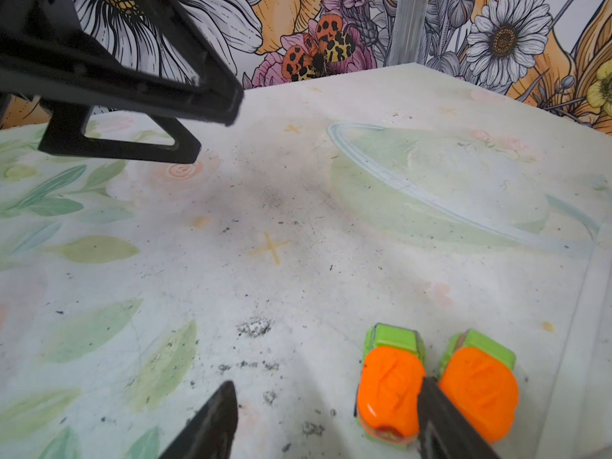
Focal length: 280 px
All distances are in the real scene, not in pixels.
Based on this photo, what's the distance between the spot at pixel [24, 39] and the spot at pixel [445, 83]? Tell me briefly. Somewhere around 20.3 inches.
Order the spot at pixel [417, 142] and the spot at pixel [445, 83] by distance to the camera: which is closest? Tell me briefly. The spot at pixel [417, 142] is closer to the camera.
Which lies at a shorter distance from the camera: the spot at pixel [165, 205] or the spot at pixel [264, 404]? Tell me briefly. Should be the spot at pixel [264, 404].
